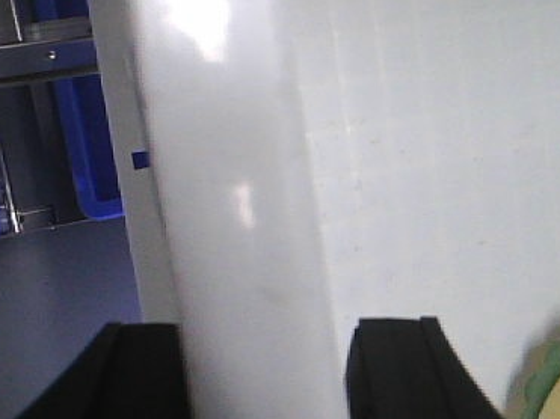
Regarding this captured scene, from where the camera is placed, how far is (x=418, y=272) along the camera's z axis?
30.2 centimetres

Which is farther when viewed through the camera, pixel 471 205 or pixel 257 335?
pixel 471 205

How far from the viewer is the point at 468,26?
0.301m

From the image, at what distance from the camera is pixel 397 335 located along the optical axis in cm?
10.1

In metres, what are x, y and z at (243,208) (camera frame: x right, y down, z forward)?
(-0.004, 0.000, 0.076)

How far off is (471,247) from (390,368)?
8.73 inches

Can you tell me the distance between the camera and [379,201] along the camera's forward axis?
0.297m

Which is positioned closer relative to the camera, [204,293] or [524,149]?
[204,293]

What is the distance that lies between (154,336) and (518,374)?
24.3 centimetres

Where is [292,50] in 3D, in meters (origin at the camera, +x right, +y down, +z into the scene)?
(0.005, -0.062, 0.288)

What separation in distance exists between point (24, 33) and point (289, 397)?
13.21 inches

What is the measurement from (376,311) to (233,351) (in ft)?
0.745

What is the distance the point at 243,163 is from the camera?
0.076m

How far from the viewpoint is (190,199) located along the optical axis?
0.249 feet

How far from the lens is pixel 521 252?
1.024 feet

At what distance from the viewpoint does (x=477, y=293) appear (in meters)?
0.307

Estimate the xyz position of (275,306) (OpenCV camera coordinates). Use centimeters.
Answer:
(0.0, 1.0, 7.8)

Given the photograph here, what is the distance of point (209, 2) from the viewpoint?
0.239ft

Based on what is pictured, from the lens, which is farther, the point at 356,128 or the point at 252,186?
the point at 356,128

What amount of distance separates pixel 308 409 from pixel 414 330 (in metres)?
0.028
